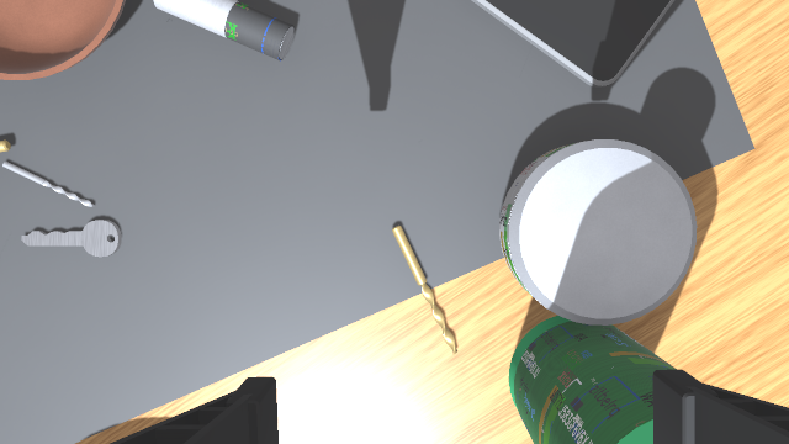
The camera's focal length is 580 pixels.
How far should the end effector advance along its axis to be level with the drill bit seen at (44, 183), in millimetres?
150 millimetres.
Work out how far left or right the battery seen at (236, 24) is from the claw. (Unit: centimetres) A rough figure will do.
10 centimetres left.
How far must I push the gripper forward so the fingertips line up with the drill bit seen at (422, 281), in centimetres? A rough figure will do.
15 centimetres.
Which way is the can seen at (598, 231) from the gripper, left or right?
Right.
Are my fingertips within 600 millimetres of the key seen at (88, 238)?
Yes.
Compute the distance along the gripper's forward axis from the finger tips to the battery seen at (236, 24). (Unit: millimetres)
136 millimetres.
